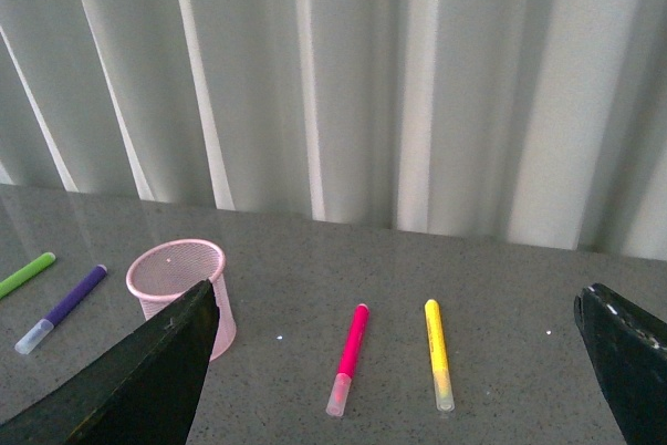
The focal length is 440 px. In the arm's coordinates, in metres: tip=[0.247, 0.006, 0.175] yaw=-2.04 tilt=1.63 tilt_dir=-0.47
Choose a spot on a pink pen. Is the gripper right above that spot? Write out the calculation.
Pink pen: pixel (348, 359)
Going straight down, the gripper lands: below the image
Gap right in the image ≈ -0.021 m
Gap up in the image ≈ 0.234 m
Image right, in the arm's axes = (cos(yaw), sin(yaw)) = (cos(-2.04), sin(-2.04)) = (-0.452, -0.892)
Image up, in the arm's axes = (-sin(yaw), cos(yaw)) = (0.892, -0.452)
Move = gap right * image right + gap up * image up = -0.021 * (-0.452, -0.892) + 0.234 * (0.892, -0.452) = (0.218, -0.087) m
Target = tip + move = (0.247, 0.006) + (0.218, -0.087) = (0.465, -0.081) m
Length of the move = sqrt(0.218^2 + (-0.087)^2) = 0.235 m
Lined up (within 0.02 m)? 0.235 >= 0.02, so no
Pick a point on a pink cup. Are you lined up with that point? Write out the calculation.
Pink cup: pixel (172, 276)
Going straight down, the gripper lands: below the image
Gap right in the image ≈ -0.199 m
Gap up in the image ≈ 0.279 m
Image right, in the arm's axes = (cos(yaw), sin(yaw)) = (cos(-2.04), sin(-2.04)) = (-0.452, -0.892)
Image up, in the arm's axes = (-sin(yaw), cos(yaw)) = (0.892, -0.452)
Move = gap right * image right + gap up * image up = -0.199 * (-0.452, -0.892) + 0.279 * (0.892, -0.452) = (0.339, 0.051) m
Target = tip + move = (0.247, 0.006) + (0.339, 0.051) = (0.586, 0.057) m
Length of the move = sqrt(0.339^2 + 0.051^2) = 0.343 m
Lined up (within 0.02 m)? 0.343 >= 0.02, so no
